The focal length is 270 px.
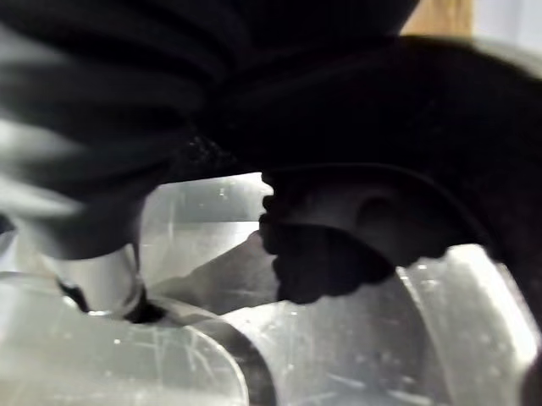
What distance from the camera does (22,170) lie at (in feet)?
0.314

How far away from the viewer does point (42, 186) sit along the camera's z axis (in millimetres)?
102

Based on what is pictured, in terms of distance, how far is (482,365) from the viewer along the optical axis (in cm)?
15.0

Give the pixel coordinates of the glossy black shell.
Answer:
(381,110)

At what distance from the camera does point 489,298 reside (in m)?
0.162

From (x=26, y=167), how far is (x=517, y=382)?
251mm

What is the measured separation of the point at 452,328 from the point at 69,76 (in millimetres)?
219

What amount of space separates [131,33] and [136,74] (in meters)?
0.012

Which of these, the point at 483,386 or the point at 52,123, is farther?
the point at 483,386

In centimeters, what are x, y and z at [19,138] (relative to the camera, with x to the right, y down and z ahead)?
(-8.0, -2.6, 8.9)

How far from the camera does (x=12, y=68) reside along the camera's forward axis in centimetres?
7.4

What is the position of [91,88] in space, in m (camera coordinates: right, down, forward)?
(-0.052, -0.040, 0.084)

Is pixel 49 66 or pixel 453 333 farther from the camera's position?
pixel 453 333

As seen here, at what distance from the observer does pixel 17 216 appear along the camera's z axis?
103 mm

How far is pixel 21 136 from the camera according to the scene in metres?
0.089

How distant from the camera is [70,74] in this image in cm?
7.9

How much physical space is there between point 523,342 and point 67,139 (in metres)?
0.243

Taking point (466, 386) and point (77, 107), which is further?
point (466, 386)
